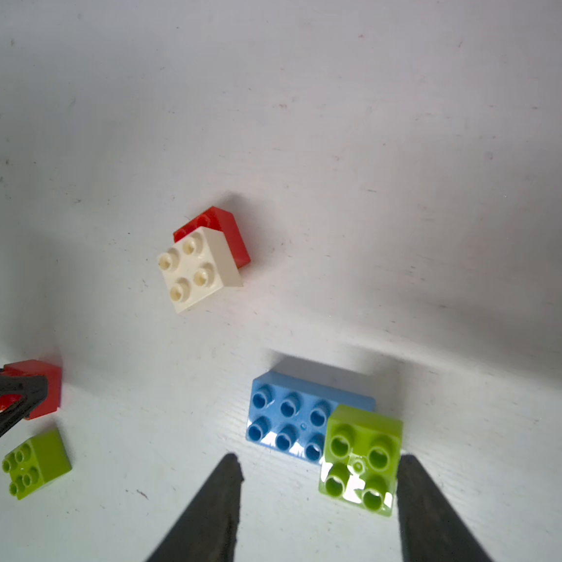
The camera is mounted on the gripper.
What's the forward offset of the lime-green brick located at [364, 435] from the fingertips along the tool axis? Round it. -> 3 centimeters
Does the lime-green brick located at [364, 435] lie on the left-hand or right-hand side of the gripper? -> right
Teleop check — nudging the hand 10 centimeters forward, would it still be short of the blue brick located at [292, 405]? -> no
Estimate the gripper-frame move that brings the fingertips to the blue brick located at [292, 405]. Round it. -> 1 centimeter to the left, 3 centimeters down, 6 centimeters forward
